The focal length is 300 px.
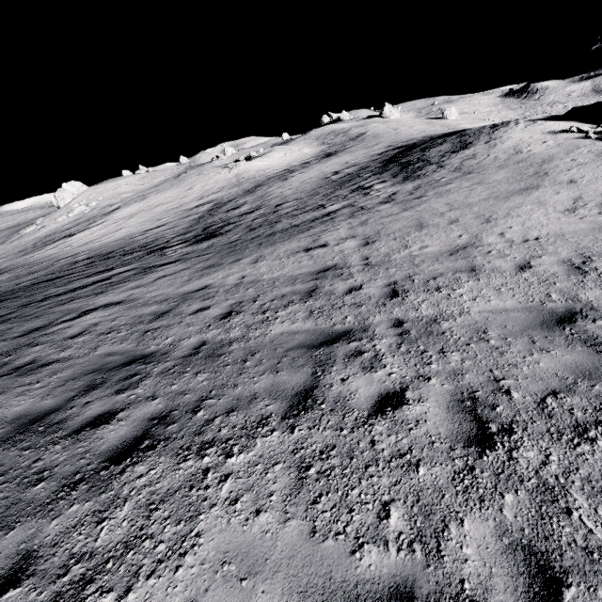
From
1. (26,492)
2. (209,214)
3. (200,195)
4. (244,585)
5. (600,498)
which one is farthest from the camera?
(200,195)

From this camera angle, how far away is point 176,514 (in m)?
2.83

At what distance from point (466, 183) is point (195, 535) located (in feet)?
54.9

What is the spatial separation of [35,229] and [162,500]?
5307cm

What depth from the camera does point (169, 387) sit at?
16.2 feet

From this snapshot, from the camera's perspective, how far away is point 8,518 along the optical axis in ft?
9.81

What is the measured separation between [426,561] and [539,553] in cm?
85

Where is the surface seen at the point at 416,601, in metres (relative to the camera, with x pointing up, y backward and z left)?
(-2.11, -2.11, -0.81)

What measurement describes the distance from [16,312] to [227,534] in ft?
43.0

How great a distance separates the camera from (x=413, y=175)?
59.4 ft

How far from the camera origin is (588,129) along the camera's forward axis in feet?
55.2

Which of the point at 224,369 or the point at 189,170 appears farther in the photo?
the point at 189,170

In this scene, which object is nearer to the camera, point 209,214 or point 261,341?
point 261,341

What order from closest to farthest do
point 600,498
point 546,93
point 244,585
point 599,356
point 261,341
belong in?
point 244,585 < point 600,498 < point 599,356 < point 261,341 < point 546,93

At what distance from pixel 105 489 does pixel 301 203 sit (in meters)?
19.1

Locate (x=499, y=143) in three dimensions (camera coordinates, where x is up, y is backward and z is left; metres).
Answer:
(9.90, -18.91, -12.50)

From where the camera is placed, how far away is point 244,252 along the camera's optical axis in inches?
508

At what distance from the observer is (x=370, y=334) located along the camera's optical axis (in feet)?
18.6

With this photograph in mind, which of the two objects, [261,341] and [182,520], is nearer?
[182,520]

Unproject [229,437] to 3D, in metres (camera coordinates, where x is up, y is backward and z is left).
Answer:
(-1.65, -3.64, 0.87)

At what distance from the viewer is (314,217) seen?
1591cm

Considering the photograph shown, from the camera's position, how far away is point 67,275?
16875mm

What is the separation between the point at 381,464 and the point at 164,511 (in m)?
2.18
